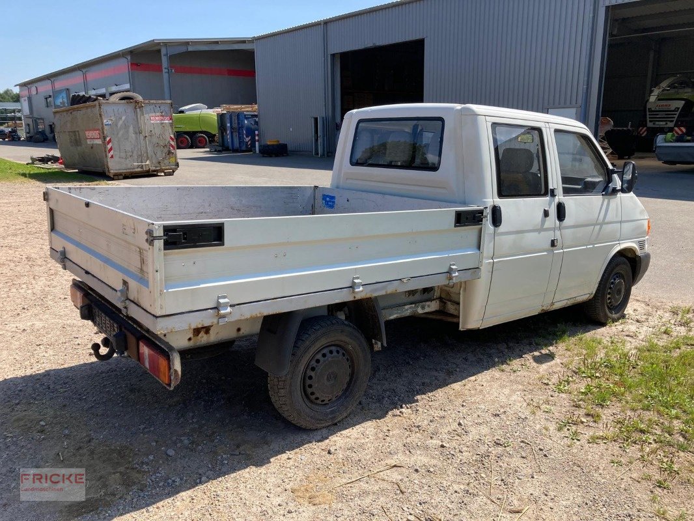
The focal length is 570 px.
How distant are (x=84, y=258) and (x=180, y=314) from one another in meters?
1.23

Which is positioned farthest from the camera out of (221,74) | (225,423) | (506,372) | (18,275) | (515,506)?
(221,74)

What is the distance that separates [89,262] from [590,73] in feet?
59.0

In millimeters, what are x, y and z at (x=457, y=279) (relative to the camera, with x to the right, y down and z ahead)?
(763, 128, 3953)

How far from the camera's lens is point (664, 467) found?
132 inches

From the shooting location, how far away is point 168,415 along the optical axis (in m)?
3.82

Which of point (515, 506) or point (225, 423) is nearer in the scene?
point (515, 506)

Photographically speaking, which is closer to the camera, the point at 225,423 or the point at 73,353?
the point at 225,423

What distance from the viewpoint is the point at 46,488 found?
10.1ft

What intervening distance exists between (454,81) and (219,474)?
20963 mm

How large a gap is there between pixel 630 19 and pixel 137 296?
27.9m

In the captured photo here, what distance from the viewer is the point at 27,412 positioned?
12.5 feet

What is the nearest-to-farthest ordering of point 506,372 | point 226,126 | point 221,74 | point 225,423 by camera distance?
point 225,423 → point 506,372 → point 226,126 → point 221,74

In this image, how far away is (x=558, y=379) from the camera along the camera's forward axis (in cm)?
448

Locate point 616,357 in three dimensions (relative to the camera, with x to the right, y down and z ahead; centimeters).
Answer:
(225, 81, 477)

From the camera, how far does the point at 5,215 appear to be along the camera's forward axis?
10977 millimetres

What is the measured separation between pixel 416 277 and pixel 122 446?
210cm

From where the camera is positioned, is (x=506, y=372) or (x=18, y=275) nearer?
(x=506, y=372)

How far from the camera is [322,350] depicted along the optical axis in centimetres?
361

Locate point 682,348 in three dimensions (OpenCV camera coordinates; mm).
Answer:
(2950, 775, 5023)

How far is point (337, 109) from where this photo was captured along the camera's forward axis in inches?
1075

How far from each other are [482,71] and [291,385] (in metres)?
19.8

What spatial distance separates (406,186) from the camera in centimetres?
467
